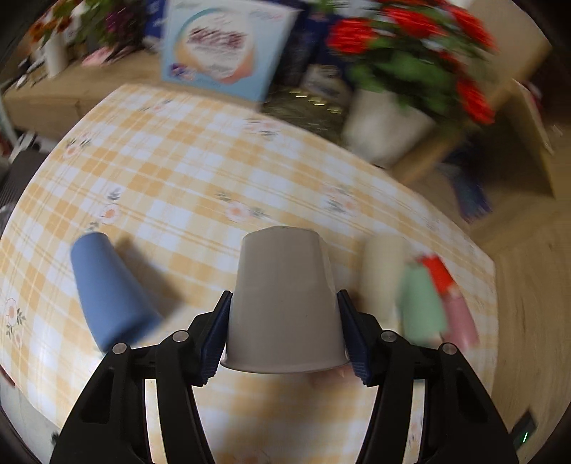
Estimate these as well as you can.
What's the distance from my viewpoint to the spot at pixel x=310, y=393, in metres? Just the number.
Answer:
0.204
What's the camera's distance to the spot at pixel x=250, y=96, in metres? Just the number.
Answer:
0.417
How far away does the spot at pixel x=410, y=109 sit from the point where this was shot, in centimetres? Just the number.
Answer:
27.6
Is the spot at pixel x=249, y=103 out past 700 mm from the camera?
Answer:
No
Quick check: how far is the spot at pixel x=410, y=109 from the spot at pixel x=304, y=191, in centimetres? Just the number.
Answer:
23.6
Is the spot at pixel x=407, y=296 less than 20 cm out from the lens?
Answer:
No
